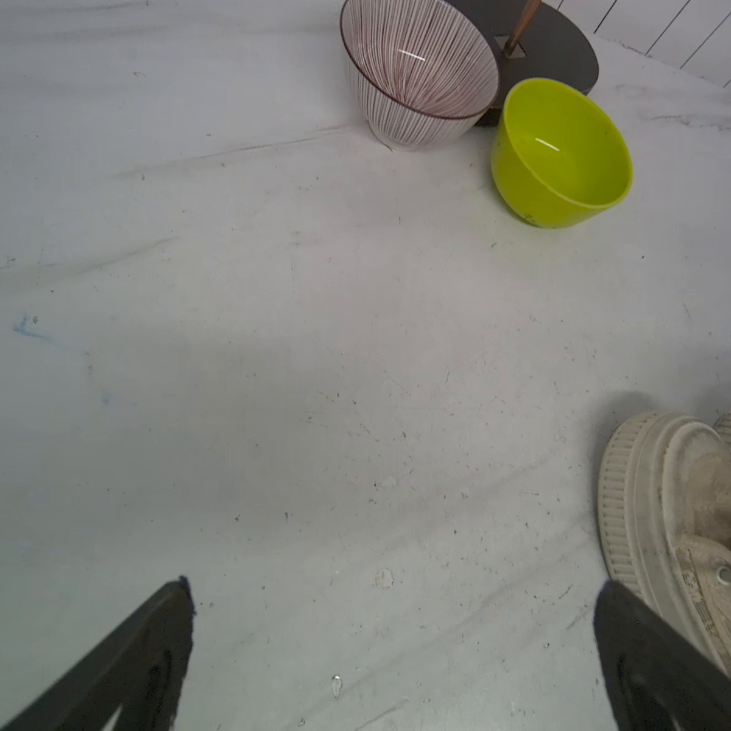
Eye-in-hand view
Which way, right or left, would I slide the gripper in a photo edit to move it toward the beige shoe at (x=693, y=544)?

right

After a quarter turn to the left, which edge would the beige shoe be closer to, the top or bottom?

top

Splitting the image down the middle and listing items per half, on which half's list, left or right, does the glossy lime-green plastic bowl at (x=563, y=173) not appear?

left

